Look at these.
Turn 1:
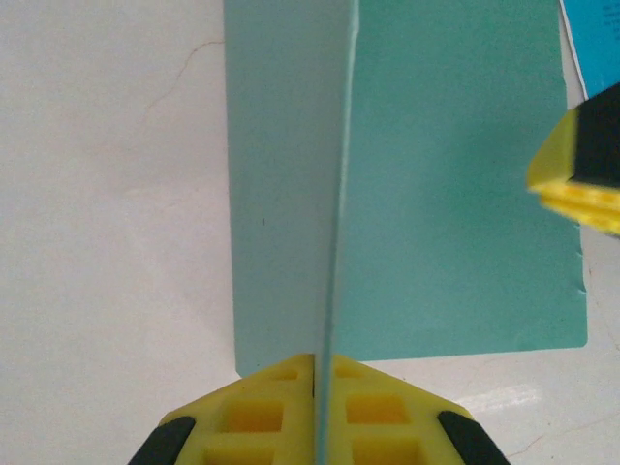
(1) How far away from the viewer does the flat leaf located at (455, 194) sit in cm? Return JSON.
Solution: {"estimate_cm": 27.9}
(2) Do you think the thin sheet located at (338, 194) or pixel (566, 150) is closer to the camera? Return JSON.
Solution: {"estimate": "pixel (566, 150)"}
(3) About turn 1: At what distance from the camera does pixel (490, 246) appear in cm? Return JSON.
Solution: {"estimate_cm": 27.7}
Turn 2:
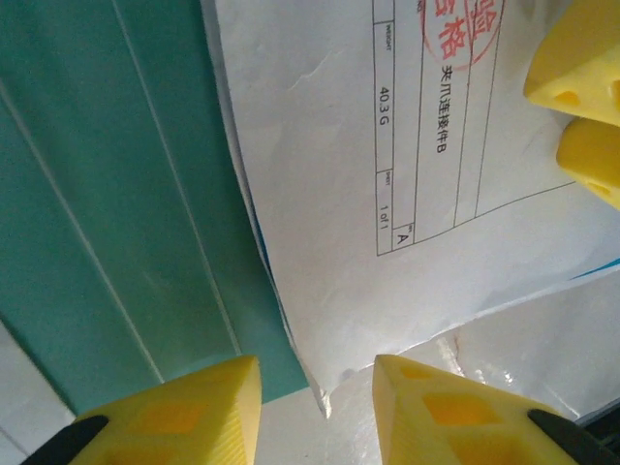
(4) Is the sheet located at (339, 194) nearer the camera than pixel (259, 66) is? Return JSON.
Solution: {"estimate": false}
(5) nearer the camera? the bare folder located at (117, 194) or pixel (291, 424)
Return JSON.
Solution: {"estimate": "bare folder located at (117, 194)"}
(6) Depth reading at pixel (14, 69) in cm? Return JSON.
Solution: {"estimate_cm": 5.9}
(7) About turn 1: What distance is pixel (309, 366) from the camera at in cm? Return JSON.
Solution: {"estimate_cm": 8.3}
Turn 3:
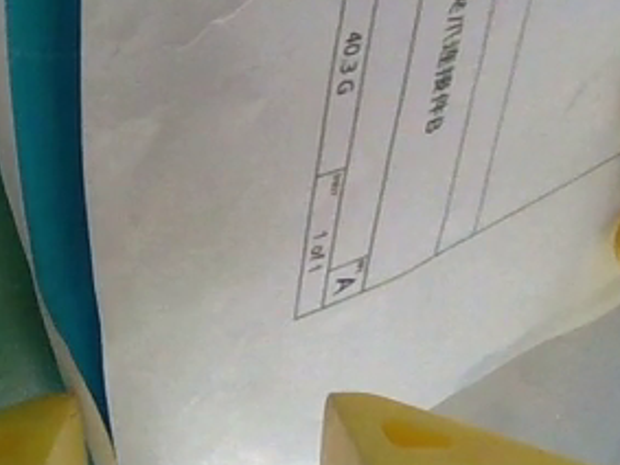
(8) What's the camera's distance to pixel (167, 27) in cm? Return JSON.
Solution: {"estimate_cm": 7.9}
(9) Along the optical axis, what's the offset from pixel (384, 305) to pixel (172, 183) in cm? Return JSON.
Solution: {"estimate_cm": -4.2}
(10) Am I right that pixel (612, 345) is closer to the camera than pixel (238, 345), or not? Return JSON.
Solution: {"estimate": false}
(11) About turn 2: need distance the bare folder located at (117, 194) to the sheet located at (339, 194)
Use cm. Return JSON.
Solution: {"estimate_cm": 4.8}
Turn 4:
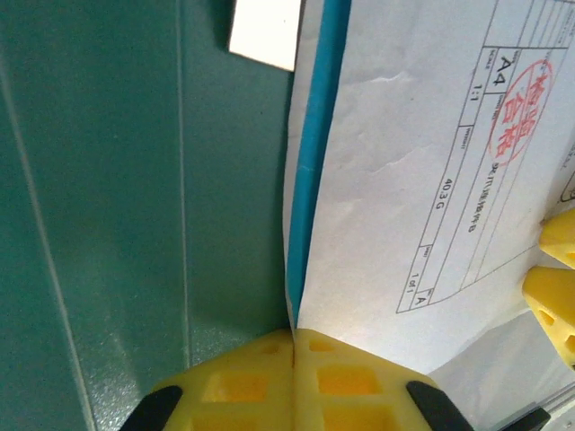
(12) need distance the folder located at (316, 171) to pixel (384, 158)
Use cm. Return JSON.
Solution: {"estimate_cm": 1.5}
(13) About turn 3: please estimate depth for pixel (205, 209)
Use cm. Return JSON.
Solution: {"estimate_cm": 9.7}
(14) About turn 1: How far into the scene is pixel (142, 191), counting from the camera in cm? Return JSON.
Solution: {"estimate_cm": 27.4}
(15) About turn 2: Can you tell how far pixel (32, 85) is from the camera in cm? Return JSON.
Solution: {"estimate_cm": 6.0}
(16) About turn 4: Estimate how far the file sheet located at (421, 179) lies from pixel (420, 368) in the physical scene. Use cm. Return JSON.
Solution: {"estimate_cm": 9.5}
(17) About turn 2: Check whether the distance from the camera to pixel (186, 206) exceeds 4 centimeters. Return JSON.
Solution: {"estimate": true}
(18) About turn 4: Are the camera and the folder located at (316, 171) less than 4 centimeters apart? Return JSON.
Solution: {"estimate": false}
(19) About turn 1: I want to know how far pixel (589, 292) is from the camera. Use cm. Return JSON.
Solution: {"estimate_cm": 27.7}
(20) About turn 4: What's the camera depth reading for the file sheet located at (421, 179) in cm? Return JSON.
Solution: {"estimate_cm": 7.8}
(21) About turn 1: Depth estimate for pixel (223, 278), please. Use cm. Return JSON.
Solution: {"estimate_cm": 27.2}
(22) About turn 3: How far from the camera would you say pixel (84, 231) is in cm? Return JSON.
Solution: {"estimate_cm": 8.8}
